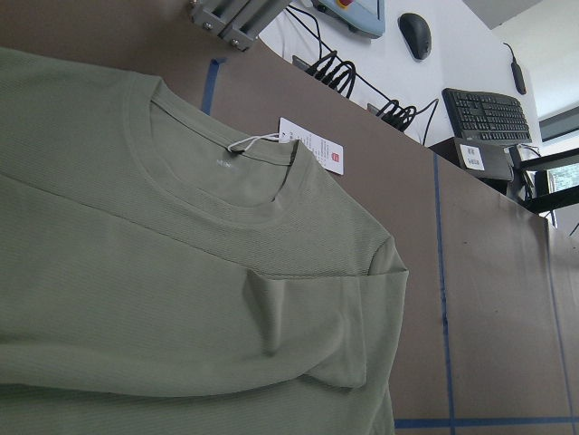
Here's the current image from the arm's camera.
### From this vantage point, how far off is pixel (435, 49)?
101.9 centimetres

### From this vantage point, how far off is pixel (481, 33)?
125.0 centimetres

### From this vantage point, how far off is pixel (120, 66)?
36.9 centimetres

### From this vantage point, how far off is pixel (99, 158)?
33.8 centimetres

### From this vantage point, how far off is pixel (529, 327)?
75.7 centimetres

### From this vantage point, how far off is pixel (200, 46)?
42.9 centimetres

